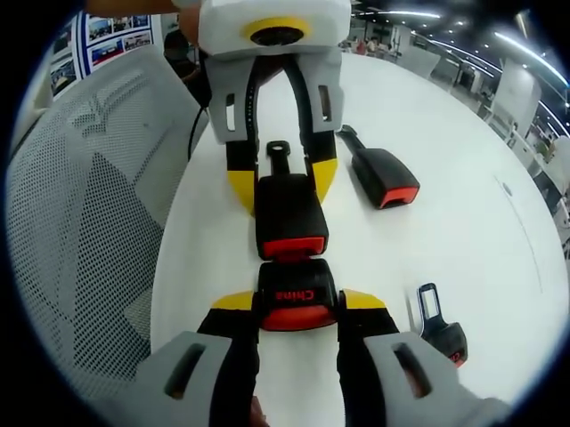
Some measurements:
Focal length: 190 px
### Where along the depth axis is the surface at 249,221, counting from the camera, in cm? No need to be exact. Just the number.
18

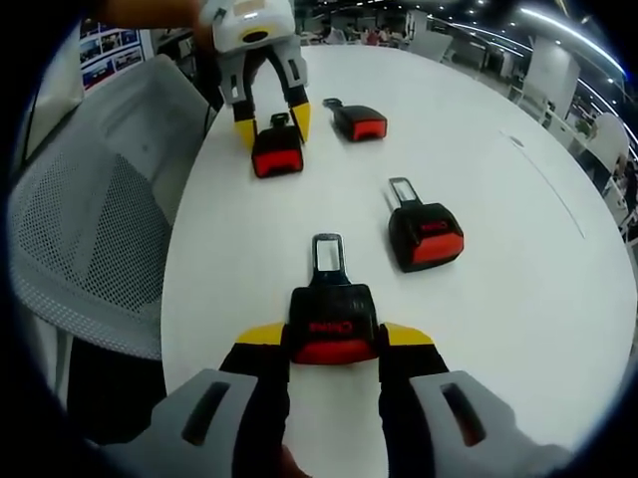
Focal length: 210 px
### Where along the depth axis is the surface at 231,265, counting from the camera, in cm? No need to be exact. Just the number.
16

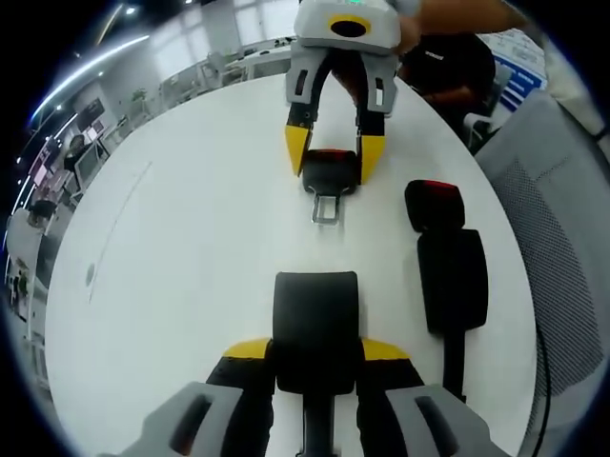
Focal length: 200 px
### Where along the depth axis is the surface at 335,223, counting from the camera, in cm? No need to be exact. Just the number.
17

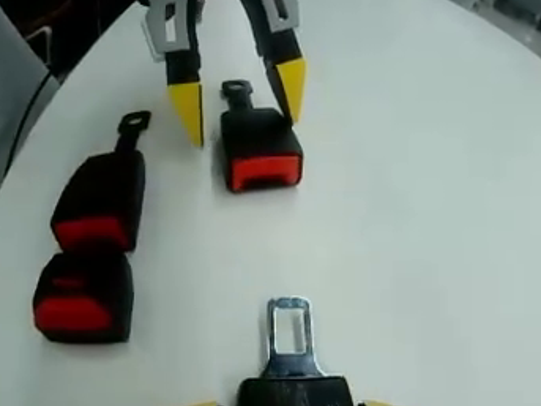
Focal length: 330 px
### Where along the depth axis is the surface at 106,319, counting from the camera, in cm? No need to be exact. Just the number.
14

